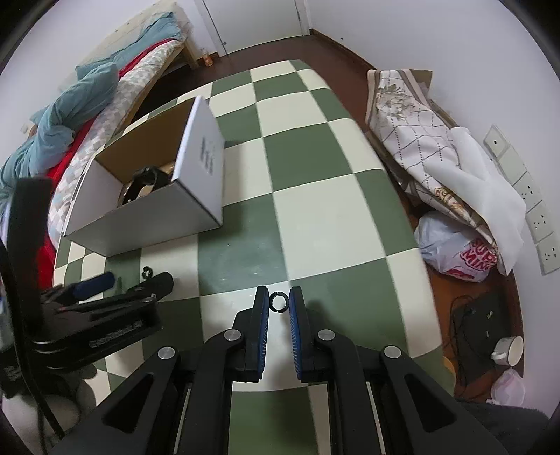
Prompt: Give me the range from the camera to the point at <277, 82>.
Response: Its depth is about 276 millimetres.

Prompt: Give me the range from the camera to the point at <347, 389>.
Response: Its depth is about 48 millimetres.

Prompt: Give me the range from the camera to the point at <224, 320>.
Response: Its depth is about 157 millimetres.

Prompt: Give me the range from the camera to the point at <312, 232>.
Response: Its depth is about 170 millimetres.

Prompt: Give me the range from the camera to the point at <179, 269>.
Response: Its depth is about 183 millimetres.

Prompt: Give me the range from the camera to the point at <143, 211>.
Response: Its depth is about 145 millimetres.

